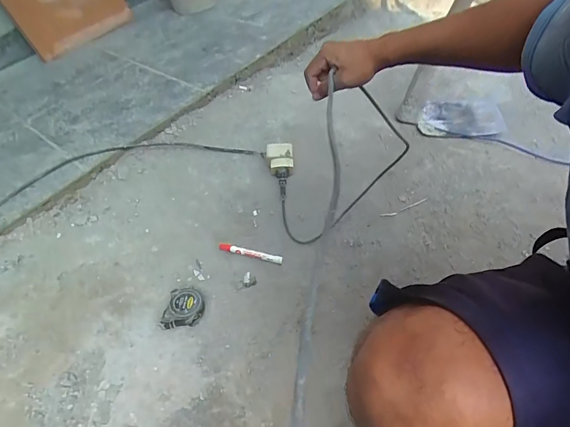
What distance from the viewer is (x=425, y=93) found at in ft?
3.306

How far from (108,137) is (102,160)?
111mm

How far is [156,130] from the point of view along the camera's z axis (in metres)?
1.094

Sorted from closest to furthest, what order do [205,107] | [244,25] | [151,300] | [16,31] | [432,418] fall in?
[432,418] < [151,300] < [205,107] < [244,25] < [16,31]

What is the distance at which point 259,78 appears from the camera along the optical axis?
47.77 inches

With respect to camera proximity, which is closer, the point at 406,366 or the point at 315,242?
the point at 406,366

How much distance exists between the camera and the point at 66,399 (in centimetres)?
67.1

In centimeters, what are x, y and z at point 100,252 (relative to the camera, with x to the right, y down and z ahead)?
(-42.4, 8.9, 87.3)

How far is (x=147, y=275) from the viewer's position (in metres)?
0.830

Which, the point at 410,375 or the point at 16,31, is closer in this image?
the point at 410,375

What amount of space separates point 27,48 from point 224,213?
1.538 metres

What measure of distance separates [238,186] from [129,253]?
0.977 feet

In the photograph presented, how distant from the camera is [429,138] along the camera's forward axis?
103.5cm

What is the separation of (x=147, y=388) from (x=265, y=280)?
29.6 centimetres

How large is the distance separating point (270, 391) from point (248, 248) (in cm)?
30.4

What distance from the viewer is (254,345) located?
28.29 inches

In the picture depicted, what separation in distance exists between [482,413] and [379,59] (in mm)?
452

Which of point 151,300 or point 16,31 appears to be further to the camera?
point 16,31

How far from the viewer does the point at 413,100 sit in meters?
1.010

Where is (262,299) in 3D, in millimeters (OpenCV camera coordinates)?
(-45, 177, 779)

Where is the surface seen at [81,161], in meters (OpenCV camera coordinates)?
(-0.545, -0.138, 1.016)

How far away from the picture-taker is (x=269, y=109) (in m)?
1.084

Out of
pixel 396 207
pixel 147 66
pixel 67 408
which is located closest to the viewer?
pixel 67 408
